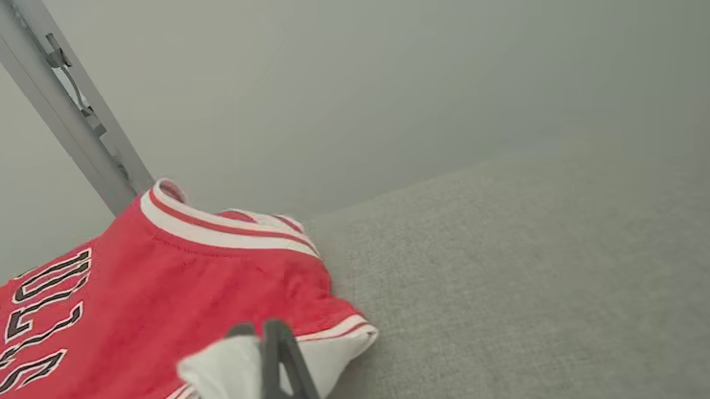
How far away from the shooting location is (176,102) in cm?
51.7

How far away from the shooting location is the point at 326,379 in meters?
0.156

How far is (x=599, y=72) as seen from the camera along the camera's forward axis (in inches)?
21.25

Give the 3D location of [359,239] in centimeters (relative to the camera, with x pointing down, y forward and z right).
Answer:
(2.1, 25.7, 0.2)

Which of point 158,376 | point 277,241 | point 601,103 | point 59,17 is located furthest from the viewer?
point 601,103

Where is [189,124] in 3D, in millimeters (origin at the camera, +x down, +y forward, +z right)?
(-86, 533, -185)

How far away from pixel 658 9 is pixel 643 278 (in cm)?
41.9

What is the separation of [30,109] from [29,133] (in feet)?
0.096

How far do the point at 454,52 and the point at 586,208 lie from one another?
1.072 feet

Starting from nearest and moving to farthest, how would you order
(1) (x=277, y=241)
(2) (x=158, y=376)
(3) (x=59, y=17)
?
(2) (x=158, y=376)
(1) (x=277, y=241)
(3) (x=59, y=17)

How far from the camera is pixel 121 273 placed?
211 millimetres

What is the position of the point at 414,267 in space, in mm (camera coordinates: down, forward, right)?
(31, 221, 26)

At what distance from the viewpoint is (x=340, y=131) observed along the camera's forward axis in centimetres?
55.0

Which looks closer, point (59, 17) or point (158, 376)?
point (158, 376)

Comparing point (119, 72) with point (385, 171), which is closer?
point (119, 72)

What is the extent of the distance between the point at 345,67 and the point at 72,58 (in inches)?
11.20

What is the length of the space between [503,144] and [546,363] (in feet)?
1.434

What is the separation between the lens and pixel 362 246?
0.820ft

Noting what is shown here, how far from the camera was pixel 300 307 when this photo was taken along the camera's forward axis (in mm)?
195

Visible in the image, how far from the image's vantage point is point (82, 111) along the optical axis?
0.511m

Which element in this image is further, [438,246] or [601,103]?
[601,103]

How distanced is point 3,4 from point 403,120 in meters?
0.422

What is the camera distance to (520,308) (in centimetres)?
18.2
